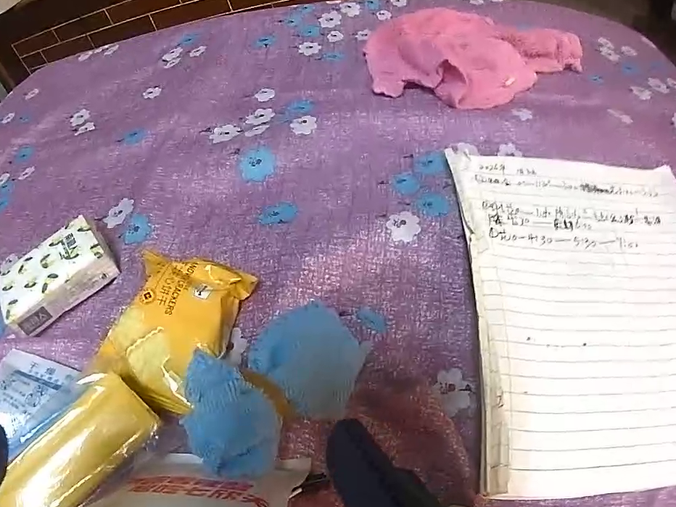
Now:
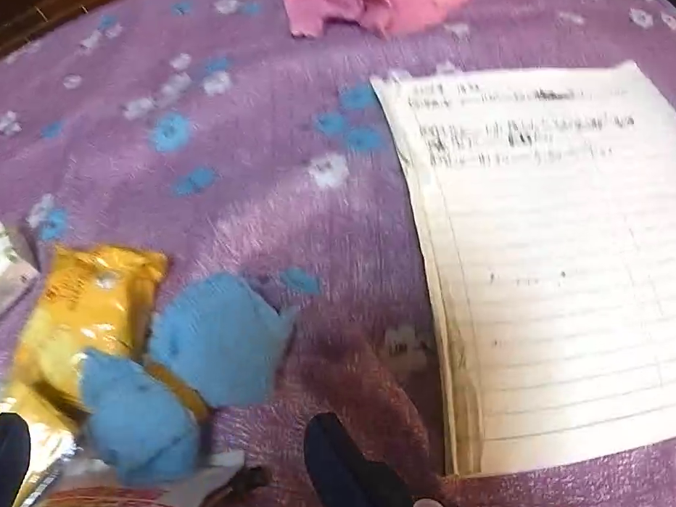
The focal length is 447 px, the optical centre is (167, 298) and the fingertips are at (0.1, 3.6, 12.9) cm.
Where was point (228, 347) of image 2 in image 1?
[321, 368]
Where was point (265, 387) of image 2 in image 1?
[342, 406]
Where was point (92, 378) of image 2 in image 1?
[198, 378]
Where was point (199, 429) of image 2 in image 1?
[279, 435]
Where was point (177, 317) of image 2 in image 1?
[277, 335]
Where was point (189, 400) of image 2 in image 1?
[282, 408]
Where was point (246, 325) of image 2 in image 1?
[336, 351]
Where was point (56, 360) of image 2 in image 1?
[147, 358]
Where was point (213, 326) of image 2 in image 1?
[311, 348]
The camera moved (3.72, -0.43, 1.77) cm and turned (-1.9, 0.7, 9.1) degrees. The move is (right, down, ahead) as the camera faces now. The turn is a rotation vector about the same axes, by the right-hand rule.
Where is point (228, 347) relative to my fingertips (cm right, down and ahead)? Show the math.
Match in image 1: (321, 368)
Lens distortion: too large to triangulate
Depth by eye ~ 14.1 cm
Right of the camera = (x - centre x) * depth / focal length = (228 - 167) * 14.1 / 447 = 1.9 cm
Down from the camera = (y - centre y) * depth / focal length = (347 - 298) * 14.1 / 447 = 1.5 cm
From the fingertips = (right, down, depth) - fingertips = (1.9, 1.5, 14.1) - (0.1, 3.6, 12.9) = (1.8, -2.1, 1.2) cm
If I closed now, would that point be between the fingertips? no
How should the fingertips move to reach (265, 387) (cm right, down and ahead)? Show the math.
Match in image 1: (342, 406)
Lens distortion: too large to triangulate
Depth by eye ~ 14.1 cm
Right of the camera = (x - centre x) * depth / focal length = (265 - 167) * 14.1 / 447 = 3.1 cm
Down from the camera = (y - centre y) * depth / focal length = (387 - 298) * 14.1 / 447 = 2.8 cm
From the fingertips = (right, down, depth) - fingertips = (3.1, 2.8, 14.1) - (0.1, 3.6, 12.9) = (3.0, -0.8, 1.2) cm
If I closed now, would that point be between the fingertips? maybe
